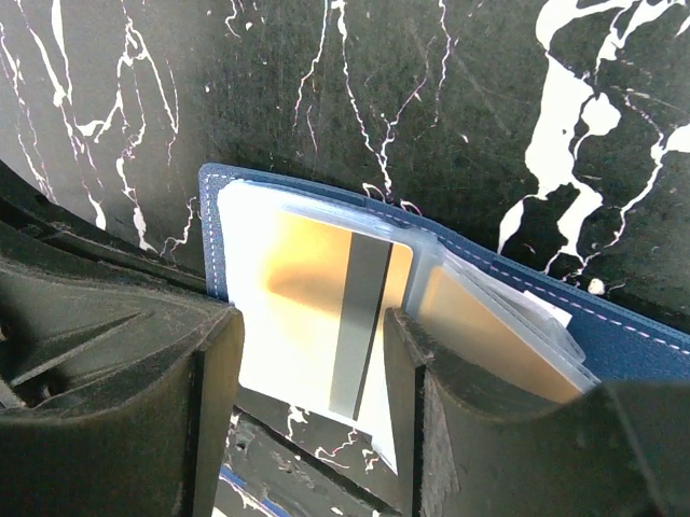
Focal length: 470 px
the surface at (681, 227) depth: 10.5cm
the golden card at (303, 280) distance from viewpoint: 15.7cm
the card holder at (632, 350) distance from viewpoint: 11.8cm
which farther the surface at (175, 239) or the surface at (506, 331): the surface at (175, 239)
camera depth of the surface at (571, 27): 10.0cm
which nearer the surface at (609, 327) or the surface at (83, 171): the surface at (609, 327)
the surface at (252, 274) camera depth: 16.5cm
